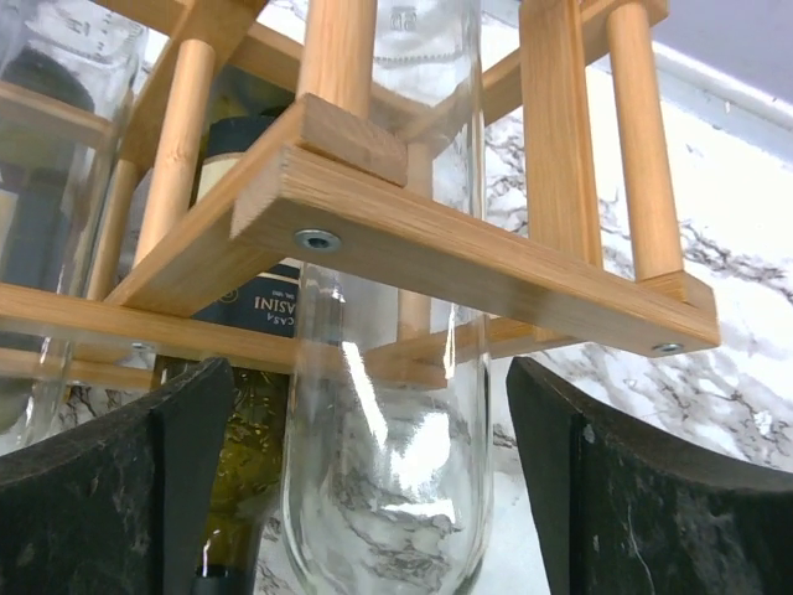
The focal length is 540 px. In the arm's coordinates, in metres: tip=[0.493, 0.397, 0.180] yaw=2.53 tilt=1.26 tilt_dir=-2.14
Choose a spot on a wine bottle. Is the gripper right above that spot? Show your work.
Wine bottle: pixel (254, 309)
Going straight down, the gripper lands at: (371, 369)
Offset right in the image ≈ -0.055 m
Offset up in the image ≈ 0.037 m
Image right, in the arm's axes = (cos(yaw), sin(yaw)) = (cos(2.53), sin(2.53)) = (-0.819, 0.574)
Image up, in the arm's axes = (-sin(yaw), cos(yaw)) = (-0.574, -0.819)
Move = offset right × image right + offset up × image up = -0.055 × (-0.819, 0.574) + 0.037 × (-0.574, -0.819) = (0.024, -0.062) m
Target = tip + move = (0.493, 0.397) + (0.024, -0.062) = (0.517, 0.335) m
Distance to move = √(0.024² + (-0.062)²) = 0.066 m
Lined up (within 0.02 m)? 0.066 ≥ 0.02, so no
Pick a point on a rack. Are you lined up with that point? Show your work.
Rack: pixel (316, 179)
Going straight down, the gripper lands at: (371, 369)
Offset right in the image ≈ 0.005 m (measured in the arm's xy plane; from this camera angle, the point appears left of the landing spot)
Offset up in the image ≈ 0.006 m
Image right, in the arm's axes = (cos(yaw), sin(yaw)) = (cos(2.53), sin(2.53)) = (-0.819, 0.574)
Image up, in the arm's axes = (-sin(yaw), cos(yaw)) = (-0.574, -0.819)
Move = offset right × image right + offset up × image up = 0.005 × (-0.819, 0.574) + 0.006 × (-0.574, -0.819) = (-0.008, -0.002) m
Target = tip + move = (0.493, 0.397) + (-0.008, -0.002) = (0.485, 0.395) m
Distance to move = √((-0.008)² + (-0.002)²) = 0.008 m
Lined up (within 0.02 m)? 0.008 < 0.02, so yes
